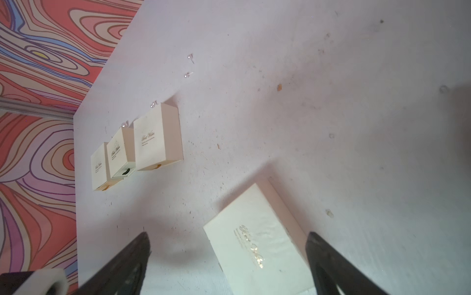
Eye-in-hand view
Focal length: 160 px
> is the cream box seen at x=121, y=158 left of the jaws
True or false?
true
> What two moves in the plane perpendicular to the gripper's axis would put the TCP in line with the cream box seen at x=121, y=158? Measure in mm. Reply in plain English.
To line the gripper up with the cream box seen at x=121, y=158 in its own frame, it should move 225mm left and 85mm down.
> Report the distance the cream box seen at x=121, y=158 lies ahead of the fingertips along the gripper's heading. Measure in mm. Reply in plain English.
Along the tool axis, the cream box seen at x=121, y=158 sits beyond the tool tip by 235mm.
